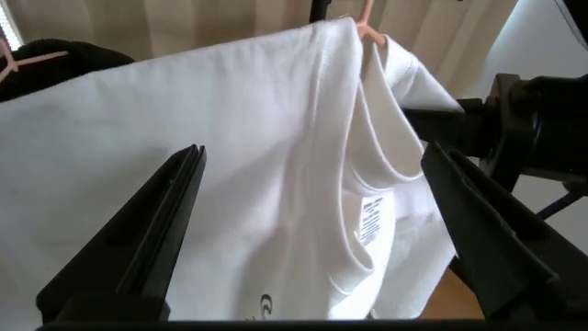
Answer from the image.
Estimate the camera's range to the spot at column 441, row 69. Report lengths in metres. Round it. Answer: About 0.90 metres.
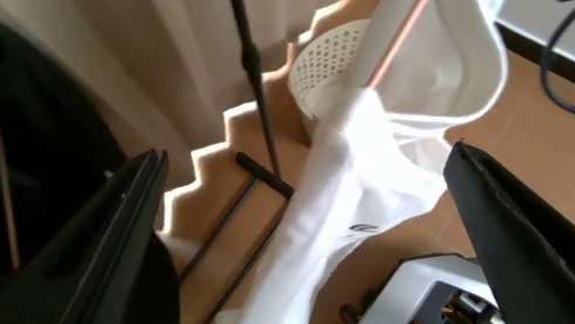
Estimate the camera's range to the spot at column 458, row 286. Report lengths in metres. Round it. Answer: About 1.00 metres.
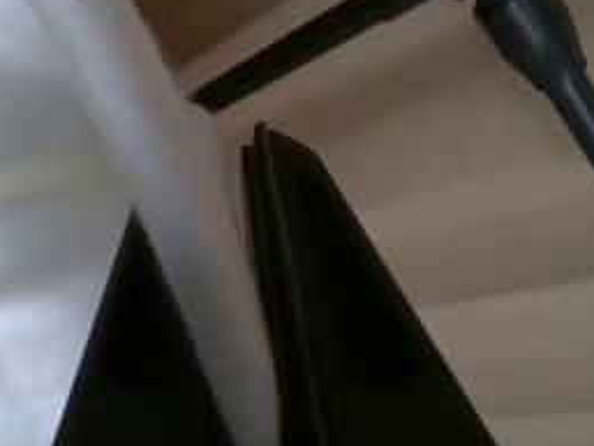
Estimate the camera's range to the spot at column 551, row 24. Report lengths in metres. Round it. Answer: About 0.34 metres.
